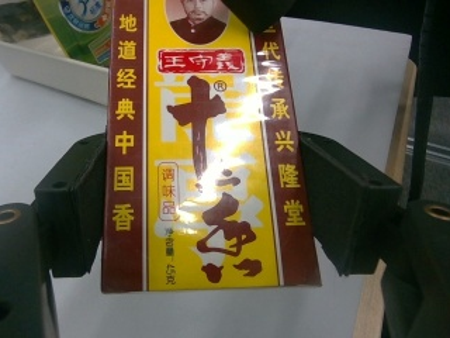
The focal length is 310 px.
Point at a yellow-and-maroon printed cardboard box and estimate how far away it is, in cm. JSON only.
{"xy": [208, 221], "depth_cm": 8.5}
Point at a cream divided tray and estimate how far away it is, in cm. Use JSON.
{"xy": [34, 59], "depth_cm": 27.0}
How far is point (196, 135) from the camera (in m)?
0.094
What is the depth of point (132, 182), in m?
0.089
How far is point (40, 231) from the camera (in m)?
0.068
